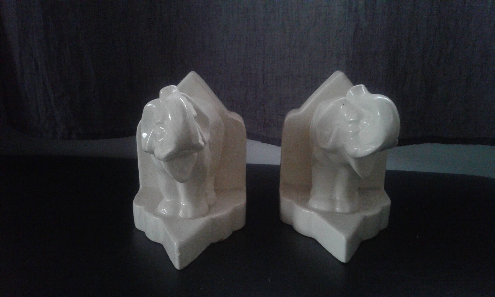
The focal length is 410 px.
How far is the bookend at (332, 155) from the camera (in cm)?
40.4
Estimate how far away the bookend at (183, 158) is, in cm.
39.3
